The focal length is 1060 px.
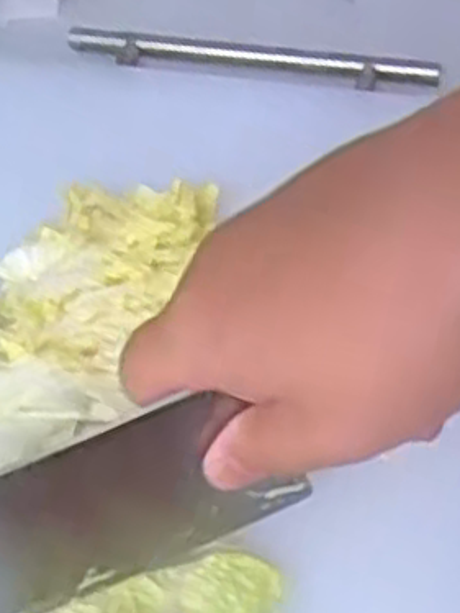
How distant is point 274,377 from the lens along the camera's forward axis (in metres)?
0.25

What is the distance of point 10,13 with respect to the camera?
2.037 ft

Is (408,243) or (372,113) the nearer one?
(408,243)

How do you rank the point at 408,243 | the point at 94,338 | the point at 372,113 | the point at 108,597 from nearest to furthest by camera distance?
the point at 408,243 → the point at 108,597 → the point at 94,338 → the point at 372,113

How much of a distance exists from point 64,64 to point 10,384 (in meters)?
0.23

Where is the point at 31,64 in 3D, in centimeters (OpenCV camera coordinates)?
(-10.3, -12.5, 58.0)

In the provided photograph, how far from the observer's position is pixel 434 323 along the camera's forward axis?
0.790ft

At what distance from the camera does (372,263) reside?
0.24 metres

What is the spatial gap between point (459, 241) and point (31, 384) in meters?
0.21

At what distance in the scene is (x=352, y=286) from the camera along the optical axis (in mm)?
242

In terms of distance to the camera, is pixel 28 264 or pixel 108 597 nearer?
pixel 108 597

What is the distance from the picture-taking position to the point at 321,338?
24.7 cm

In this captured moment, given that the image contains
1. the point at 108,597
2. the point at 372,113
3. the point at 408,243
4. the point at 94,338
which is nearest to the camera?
the point at 408,243

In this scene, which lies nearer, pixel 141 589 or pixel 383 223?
pixel 383 223

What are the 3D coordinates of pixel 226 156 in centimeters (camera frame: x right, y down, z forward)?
(-0.1, -7.4, 54.4)

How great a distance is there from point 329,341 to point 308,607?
0.14m

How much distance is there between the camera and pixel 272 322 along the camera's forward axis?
25.0 cm

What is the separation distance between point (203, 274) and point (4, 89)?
33.9 cm

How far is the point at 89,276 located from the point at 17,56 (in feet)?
0.71

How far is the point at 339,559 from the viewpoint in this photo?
1.195 ft

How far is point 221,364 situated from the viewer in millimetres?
262

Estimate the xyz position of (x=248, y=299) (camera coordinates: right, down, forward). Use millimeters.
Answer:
(4, -2, 253)

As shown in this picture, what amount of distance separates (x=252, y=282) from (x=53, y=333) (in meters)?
0.17
